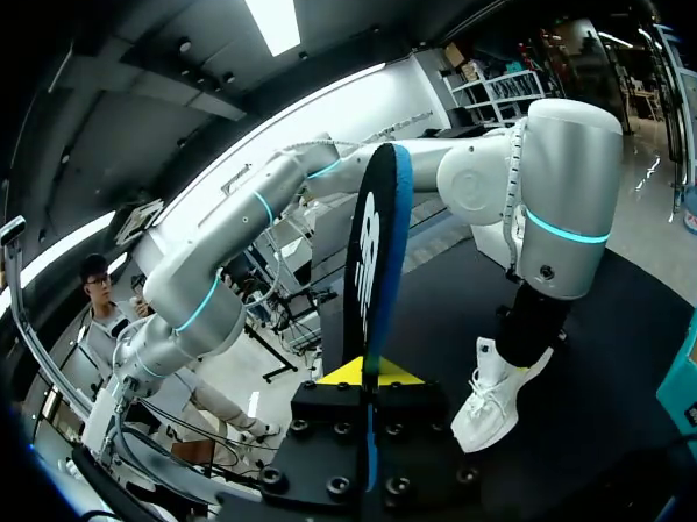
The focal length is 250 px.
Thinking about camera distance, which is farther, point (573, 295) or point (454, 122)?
point (454, 122)

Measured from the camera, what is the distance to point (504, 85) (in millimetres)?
2301

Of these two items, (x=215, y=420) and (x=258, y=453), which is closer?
(x=215, y=420)

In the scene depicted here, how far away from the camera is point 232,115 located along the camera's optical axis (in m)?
3.469

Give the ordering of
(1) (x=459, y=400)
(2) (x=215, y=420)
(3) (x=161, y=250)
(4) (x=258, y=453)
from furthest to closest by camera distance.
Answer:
(3) (x=161, y=250) > (4) (x=258, y=453) > (2) (x=215, y=420) > (1) (x=459, y=400)

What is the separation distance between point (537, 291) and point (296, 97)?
4.857 metres

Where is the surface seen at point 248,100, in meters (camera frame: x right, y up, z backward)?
(-1.981, 3.050, -3.651)

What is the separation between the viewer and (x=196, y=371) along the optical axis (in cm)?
312.3

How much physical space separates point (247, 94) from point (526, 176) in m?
5.101

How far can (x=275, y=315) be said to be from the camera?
9.205ft

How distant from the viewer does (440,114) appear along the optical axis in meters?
4.012

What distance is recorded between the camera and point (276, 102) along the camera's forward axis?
376.0 cm

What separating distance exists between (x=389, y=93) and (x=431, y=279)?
177.18 inches

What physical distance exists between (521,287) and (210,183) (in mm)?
5295

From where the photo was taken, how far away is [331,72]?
11.762ft

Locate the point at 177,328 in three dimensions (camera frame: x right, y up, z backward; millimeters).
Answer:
(-287, -107, -322)

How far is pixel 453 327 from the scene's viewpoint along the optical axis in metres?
0.612

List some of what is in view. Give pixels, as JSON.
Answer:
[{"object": "insole", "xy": [374, 237]}]
